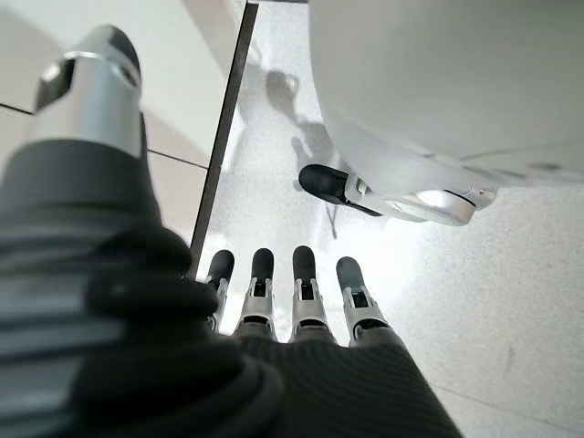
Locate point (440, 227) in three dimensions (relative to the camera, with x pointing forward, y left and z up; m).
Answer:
(0.491, -0.315, -0.010)

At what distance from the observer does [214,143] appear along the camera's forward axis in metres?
0.560

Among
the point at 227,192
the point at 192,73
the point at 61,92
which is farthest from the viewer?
the point at 227,192

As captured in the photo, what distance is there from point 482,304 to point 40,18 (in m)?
0.709

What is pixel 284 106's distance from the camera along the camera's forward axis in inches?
22.06

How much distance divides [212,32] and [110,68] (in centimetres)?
47.1

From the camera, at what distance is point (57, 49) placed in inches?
9.85

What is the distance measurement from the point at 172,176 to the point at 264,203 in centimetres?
20.4

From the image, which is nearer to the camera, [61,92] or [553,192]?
[61,92]

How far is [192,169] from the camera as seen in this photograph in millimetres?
497

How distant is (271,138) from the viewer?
0.571 m

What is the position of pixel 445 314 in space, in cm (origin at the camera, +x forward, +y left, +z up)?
(48.9, -32.5, -16.8)

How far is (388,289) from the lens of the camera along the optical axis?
0.517 m

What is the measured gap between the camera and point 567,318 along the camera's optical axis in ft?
1.436

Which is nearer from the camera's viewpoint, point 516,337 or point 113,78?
point 113,78

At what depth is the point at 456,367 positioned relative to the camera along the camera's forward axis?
48.7 cm

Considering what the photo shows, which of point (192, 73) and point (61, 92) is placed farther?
point (192, 73)

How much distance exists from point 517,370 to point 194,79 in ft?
2.449

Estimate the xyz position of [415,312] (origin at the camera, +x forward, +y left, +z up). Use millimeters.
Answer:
(504, -277, -169)

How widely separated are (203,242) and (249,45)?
0.437 m

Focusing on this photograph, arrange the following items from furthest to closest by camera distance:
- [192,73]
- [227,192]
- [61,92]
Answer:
[227,192] > [192,73] > [61,92]

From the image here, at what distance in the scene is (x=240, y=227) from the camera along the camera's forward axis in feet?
1.971

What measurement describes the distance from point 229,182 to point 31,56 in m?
0.391
